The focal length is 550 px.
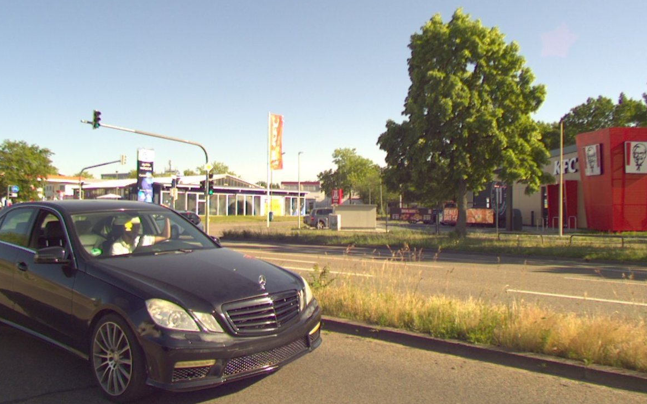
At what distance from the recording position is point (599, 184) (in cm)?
3409

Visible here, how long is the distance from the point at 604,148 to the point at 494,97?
11024 mm

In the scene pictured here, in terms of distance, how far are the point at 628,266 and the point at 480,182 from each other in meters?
10.8

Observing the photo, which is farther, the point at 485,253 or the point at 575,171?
the point at 575,171

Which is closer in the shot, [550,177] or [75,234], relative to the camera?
[75,234]

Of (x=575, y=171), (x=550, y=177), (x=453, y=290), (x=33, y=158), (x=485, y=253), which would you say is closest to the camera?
(x=453, y=290)

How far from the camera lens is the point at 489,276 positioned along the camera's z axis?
12.6 meters

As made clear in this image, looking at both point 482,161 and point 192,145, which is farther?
point 192,145

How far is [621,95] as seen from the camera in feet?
249

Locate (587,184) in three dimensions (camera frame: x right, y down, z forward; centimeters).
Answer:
(1627, -105, 3545)

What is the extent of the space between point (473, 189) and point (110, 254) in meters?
24.9

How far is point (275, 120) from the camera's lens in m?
44.4

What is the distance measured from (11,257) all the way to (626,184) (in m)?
34.4

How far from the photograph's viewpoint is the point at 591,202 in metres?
35.1

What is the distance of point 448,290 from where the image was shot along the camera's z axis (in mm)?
9874

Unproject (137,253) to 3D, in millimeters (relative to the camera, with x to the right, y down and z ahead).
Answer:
(-1799, 483, 5217)

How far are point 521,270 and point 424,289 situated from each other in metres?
5.97

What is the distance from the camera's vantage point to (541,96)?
25726mm

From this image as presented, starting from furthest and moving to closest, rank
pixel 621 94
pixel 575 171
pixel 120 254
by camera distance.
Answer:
1. pixel 621 94
2. pixel 575 171
3. pixel 120 254

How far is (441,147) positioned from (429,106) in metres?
1.93

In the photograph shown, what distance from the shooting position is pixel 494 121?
24.2 m

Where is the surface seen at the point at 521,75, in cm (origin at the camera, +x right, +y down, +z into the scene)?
(926, -576, 2649)

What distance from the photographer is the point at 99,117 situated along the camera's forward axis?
26.0m
